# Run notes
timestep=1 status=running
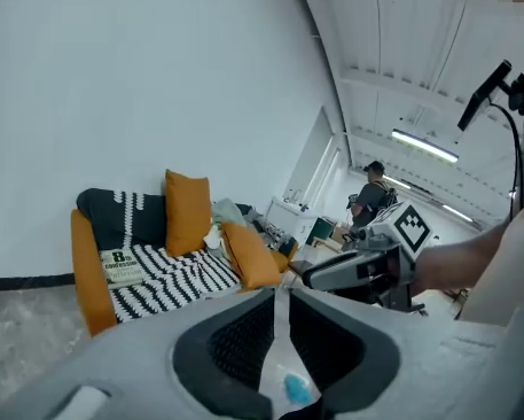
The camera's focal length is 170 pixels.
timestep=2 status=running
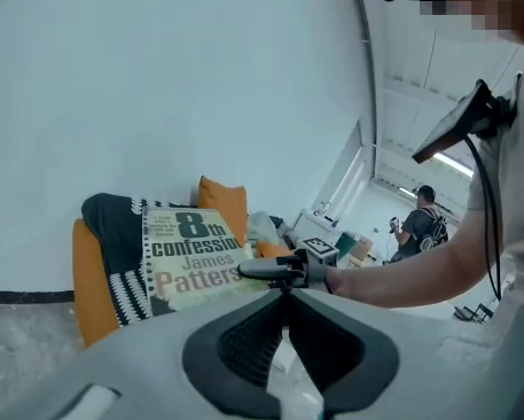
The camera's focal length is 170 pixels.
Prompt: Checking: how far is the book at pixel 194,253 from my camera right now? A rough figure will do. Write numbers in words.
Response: Twenty-seven centimetres.

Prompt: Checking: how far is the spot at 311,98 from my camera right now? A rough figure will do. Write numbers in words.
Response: One hundred seventeen centimetres.

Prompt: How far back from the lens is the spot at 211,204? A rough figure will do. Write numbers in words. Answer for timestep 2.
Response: Seventy-nine centimetres.

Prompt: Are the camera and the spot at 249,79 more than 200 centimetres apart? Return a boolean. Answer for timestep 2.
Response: False

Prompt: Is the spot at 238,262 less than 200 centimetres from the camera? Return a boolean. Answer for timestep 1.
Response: True

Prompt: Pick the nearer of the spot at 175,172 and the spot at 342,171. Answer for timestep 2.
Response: The spot at 175,172.

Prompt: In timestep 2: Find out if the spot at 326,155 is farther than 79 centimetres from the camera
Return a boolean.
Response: True

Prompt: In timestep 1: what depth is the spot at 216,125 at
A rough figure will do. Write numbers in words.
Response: One hundred eighteen centimetres.

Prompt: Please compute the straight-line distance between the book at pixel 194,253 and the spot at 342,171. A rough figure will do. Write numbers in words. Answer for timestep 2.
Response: Three hundred eighteen centimetres.

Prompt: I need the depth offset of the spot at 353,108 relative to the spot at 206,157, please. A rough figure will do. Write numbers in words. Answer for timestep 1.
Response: One hundred thirty-four centimetres.

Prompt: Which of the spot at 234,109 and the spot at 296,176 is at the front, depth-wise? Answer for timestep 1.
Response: The spot at 234,109.

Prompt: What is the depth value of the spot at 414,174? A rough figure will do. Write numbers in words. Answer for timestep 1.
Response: Three hundred forty-seven centimetres.

